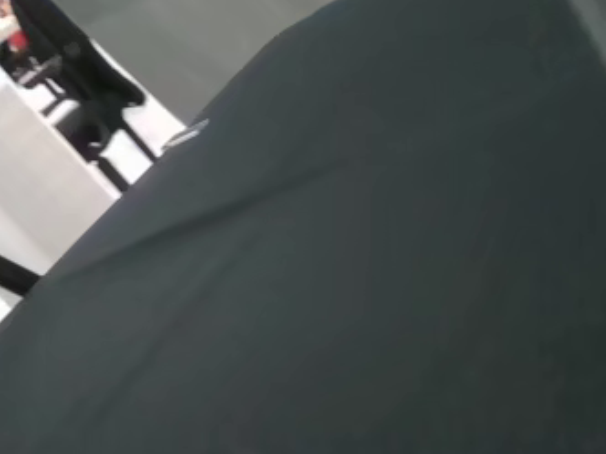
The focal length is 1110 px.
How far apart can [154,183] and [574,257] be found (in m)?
0.509

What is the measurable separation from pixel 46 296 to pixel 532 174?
418mm

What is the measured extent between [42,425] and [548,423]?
1.044 feet

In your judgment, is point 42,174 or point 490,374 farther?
point 42,174

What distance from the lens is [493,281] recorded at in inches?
14.54

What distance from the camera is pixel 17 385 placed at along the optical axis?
623mm

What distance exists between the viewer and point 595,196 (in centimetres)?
37.1

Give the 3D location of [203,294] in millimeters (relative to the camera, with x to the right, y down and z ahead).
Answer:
(-48, 33, 549)

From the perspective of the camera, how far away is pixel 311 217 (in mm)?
539

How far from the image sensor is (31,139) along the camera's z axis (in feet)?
9.340

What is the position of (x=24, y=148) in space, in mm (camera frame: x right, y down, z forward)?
(-672, -188, 2835)

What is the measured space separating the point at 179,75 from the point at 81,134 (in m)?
1.480

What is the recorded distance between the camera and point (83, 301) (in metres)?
0.678

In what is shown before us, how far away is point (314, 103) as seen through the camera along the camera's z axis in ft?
2.344

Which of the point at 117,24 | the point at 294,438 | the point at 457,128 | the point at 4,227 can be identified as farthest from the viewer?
the point at 4,227

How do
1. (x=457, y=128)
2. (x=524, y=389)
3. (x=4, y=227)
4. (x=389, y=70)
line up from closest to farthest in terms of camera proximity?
(x=524, y=389) < (x=457, y=128) < (x=389, y=70) < (x=4, y=227)

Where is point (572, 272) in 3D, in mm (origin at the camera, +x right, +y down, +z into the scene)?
(84, 14, 340)

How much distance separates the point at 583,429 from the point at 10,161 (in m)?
2.657

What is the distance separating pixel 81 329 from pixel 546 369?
1.245 feet

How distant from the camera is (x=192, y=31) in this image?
217.0 cm

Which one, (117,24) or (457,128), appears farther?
(117,24)

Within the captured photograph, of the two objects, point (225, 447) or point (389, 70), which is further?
point (389, 70)

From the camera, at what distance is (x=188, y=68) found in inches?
88.65
